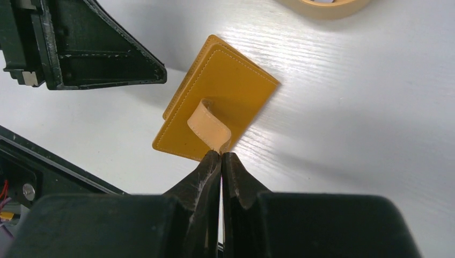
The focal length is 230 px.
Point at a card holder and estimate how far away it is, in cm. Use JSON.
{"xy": [226, 88], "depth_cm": 18.4}
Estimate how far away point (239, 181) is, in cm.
9.2
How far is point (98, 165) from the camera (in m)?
0.316
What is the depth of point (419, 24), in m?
0.169
